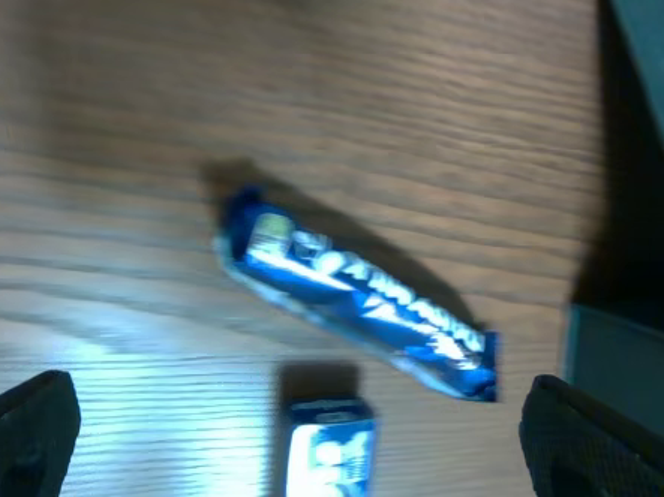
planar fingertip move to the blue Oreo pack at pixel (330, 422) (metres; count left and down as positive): -0.015, 0.085
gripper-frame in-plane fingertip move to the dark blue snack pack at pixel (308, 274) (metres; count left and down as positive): -0.005, 0.023
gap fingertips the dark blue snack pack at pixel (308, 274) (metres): 0.087
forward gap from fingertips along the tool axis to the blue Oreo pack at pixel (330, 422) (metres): 0.071
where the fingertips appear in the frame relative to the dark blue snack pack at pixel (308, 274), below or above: below
